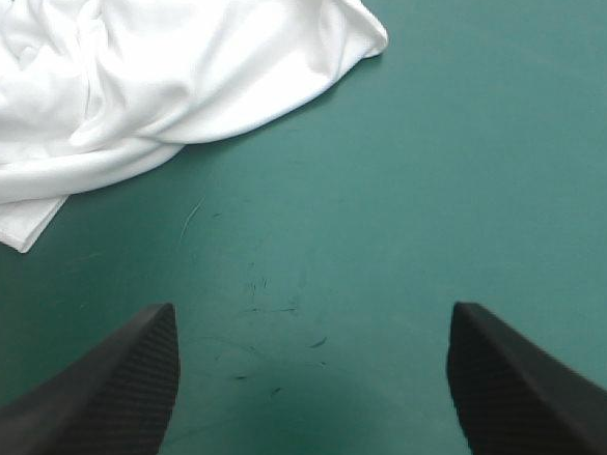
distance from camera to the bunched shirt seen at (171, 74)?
Around 26.2 cm
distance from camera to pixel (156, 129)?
Around 27.6 cm
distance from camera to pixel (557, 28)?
Around 34.0 cm
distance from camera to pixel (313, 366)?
Around 27.5 cm
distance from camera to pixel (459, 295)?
Around 28.7 cm
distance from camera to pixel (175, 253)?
Around 29.0 cm
